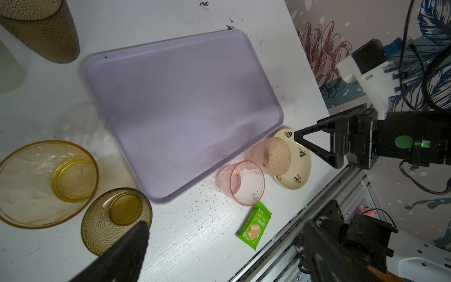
You're trying to reach the green snack packet seen at <251, 233>. Move left or right? Format: JSON

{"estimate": "right"}

You're trying to reach the cream plate seen at <295, 178>. Move left or right? Format: JSON

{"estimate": "right"}

You're trying to reach the lilac tray seen at <184, 94>. Move left or right? Format: JSON

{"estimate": "left"}

on the wrist cam picture how far up or down is the lilac tray seen at <184, 94> from where the fingers aim
In cm, please. Format: JSON Positive means down.

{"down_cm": -1.2}

